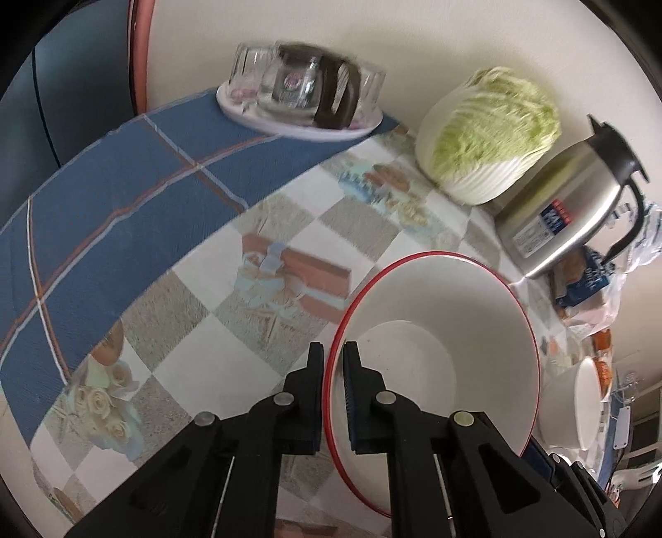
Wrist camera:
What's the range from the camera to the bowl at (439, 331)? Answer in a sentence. It's about 13.9 centimetres away.
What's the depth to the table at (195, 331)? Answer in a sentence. Its depth is about 15.2 centimetres.
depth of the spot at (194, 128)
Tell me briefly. 24.7 centimetres from the camera.
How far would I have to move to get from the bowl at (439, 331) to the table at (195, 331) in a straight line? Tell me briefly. Close to 15.6 centimetres.
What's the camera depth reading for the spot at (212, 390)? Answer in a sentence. It's about 13.9 centimetres away.
